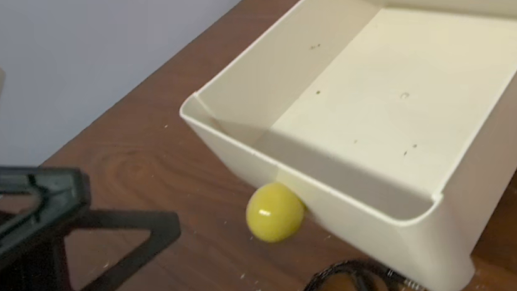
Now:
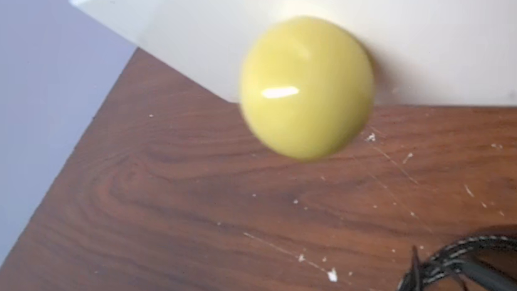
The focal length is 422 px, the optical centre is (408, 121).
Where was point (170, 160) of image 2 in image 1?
[171, 170]
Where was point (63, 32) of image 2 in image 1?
[118, 30]
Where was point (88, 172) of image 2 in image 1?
[100, 149]
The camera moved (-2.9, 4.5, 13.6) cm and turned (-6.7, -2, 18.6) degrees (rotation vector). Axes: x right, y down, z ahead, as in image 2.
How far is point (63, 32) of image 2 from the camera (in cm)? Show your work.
Match in image 1: (118, 30)
Lens distortion: small, but non-square pixels can throw off triangulation
Estimated depth ~ 53.7 cm
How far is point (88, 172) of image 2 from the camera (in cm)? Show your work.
Match in image 1: (100, 149)
Lens distortion: small
With the camera's turn undone = (100, 149) rotated by (6.7, 2, -18.6) degrees = (142, 191)
Parallax in x = 142 - 88 = 54 px
Pixels from centre = 142 - 408 = -266 px
Depth = (focal length * move right - pixels from centre * move ahead) / parallax = (422 * (-2.9) - (-266) * 13.6) / 54 = (-1223.8 - (-3617.6)) / 54 = 2393.8 / 54 = 44.3 cm
